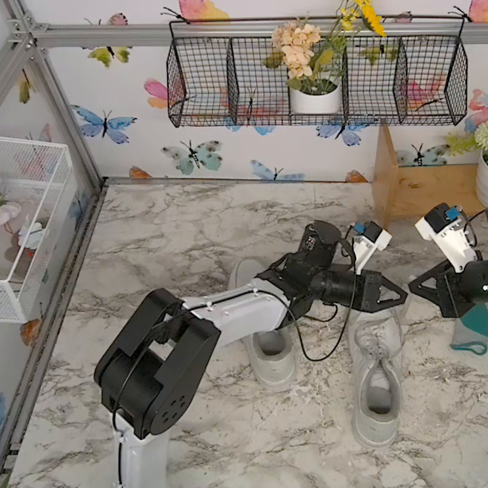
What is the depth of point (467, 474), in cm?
81.2
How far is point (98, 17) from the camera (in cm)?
95.2
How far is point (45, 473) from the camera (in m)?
0.814
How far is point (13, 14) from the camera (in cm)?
90.5
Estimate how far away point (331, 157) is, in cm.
116.7
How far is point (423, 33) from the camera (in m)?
0.940
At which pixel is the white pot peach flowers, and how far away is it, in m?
(309, 56), 0.840 m
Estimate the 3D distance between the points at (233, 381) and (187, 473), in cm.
16.7
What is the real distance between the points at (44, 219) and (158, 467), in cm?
38.6
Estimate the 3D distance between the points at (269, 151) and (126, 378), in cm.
73.1
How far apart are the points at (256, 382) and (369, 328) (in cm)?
22.8
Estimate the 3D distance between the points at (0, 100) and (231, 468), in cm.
73.7
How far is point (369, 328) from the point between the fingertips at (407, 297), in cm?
10.6
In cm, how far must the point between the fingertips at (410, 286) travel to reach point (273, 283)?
21.2
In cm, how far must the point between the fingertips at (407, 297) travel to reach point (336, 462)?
30.1
